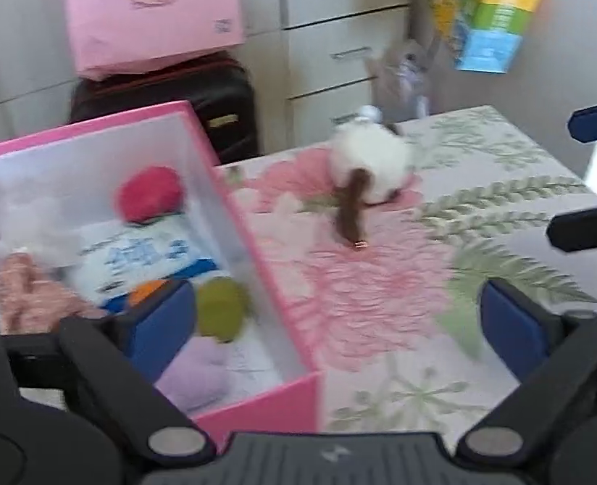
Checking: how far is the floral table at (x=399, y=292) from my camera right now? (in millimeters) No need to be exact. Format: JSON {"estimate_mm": 432}
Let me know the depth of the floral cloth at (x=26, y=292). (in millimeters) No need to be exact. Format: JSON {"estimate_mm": 328}
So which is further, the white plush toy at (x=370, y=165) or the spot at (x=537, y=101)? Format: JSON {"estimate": "spot at (x=537, y=101)"}
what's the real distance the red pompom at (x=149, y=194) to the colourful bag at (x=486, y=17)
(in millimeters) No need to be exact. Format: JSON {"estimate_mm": 694}
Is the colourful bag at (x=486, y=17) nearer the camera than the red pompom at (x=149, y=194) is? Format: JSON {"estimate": false}
